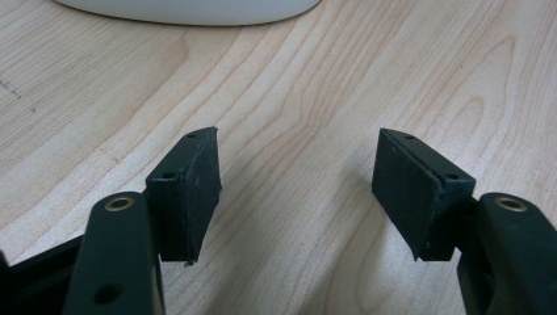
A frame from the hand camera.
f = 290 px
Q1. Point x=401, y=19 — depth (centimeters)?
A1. Seen from the camera, point x=401, y=19 lies at a depth of 15.1 cm.

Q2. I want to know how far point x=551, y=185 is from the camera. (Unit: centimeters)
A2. From the lens, point x=551, y=185 is about 11.0 cm away.

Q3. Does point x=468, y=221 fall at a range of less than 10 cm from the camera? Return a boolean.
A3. true

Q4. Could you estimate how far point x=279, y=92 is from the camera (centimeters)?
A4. Point x=279, y=92 lies at roughly 12.8 cm from the camera.

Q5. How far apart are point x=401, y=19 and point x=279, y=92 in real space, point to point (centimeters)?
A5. The actual distance between point x=401, y=19 and point x=279, y=92 is close to 8.2 cm.

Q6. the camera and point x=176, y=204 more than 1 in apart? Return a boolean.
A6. true

